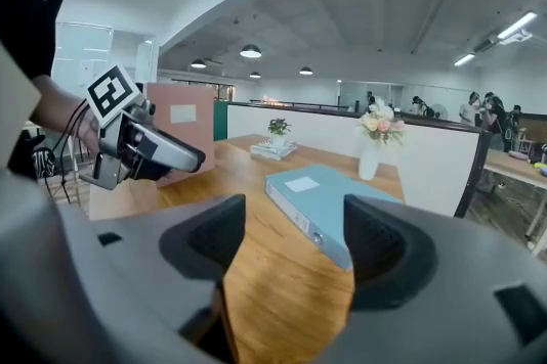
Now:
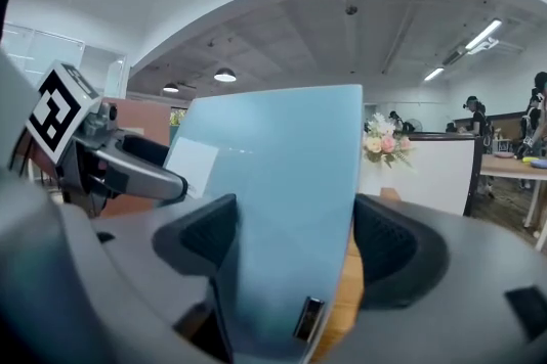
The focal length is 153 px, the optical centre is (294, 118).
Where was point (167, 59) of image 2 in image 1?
[194, 38]
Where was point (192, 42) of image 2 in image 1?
[217, 20]
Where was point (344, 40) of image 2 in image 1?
[372, 17]
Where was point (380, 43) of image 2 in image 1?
[409, 22]
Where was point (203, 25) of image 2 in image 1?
[229, 6]
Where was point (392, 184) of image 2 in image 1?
[395, 163]
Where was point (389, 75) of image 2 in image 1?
[418, 56]
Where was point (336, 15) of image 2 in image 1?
out of view
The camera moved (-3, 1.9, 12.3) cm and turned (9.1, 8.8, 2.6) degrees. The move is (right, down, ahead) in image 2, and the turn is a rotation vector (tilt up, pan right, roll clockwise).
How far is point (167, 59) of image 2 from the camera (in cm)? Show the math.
Match in image 1: (194, 38)
Lens distortion: too large to triangulate
Depth ≈ 379.1 cm
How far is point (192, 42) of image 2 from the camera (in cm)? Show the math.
Match in image 1: (217, 20)
Lens distortion: too large to triangulate
Depth ≈ 327.3 cm
